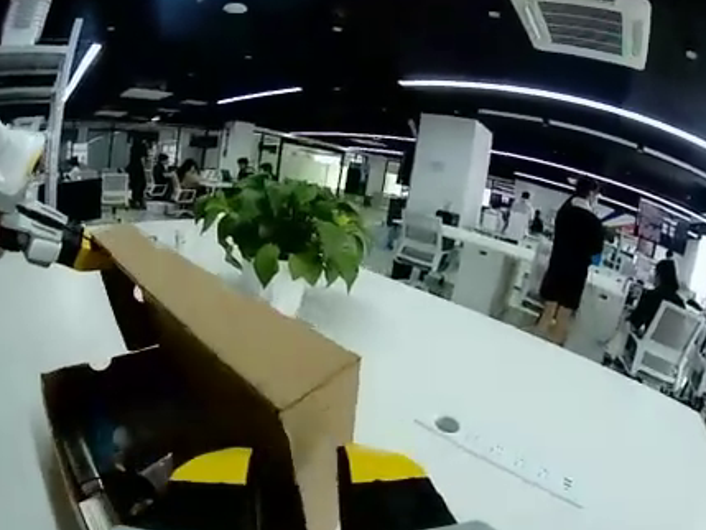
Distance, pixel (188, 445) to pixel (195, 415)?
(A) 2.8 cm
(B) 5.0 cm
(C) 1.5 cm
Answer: (B)
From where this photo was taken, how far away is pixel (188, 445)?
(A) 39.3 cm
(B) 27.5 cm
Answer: (B)
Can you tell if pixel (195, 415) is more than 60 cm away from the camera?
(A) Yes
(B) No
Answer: (B)
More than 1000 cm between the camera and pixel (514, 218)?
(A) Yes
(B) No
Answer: (B)
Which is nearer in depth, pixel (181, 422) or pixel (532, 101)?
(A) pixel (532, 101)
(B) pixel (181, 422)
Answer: (B)
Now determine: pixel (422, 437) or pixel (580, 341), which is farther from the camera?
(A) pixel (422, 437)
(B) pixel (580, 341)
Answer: (B)
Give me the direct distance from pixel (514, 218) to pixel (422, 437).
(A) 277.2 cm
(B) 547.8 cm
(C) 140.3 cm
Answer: (B)
